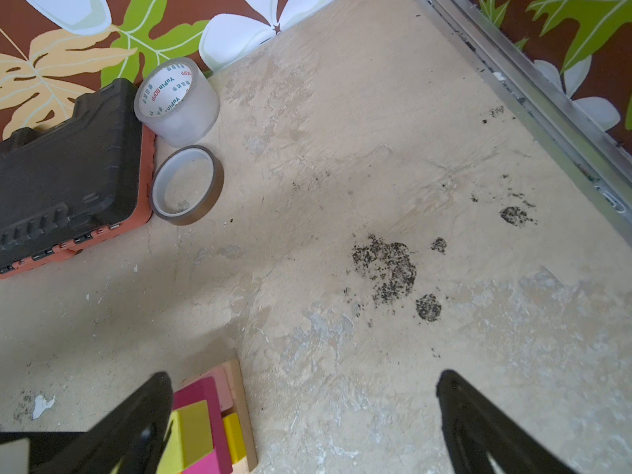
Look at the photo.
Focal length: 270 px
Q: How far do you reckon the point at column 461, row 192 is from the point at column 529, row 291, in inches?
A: ~3.3 inches
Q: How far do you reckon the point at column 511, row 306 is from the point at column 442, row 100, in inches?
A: ~7.3 inches
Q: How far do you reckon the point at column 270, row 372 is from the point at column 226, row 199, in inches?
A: ~6.9 inches
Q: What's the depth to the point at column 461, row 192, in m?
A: ~0.234 metres
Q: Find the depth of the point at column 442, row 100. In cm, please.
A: ~26.7 centimetres
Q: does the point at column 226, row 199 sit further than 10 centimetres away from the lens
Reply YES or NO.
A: YES
